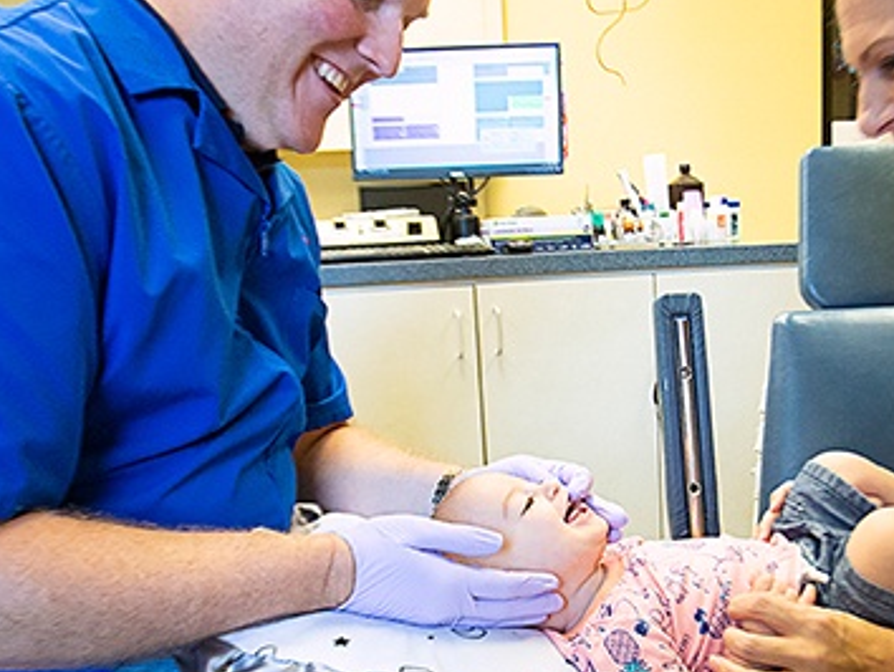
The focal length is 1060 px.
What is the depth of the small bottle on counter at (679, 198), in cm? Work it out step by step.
Edges: (682, 163), (692, 242)
Physical size ≈ 21.7 cm
Apparent size = √((692 − 682)² + (242 − 163)²) = 80 px
Depth = focal length × physical size / apparent size = 1060 × 21.7 / 80 = 287.5 cm
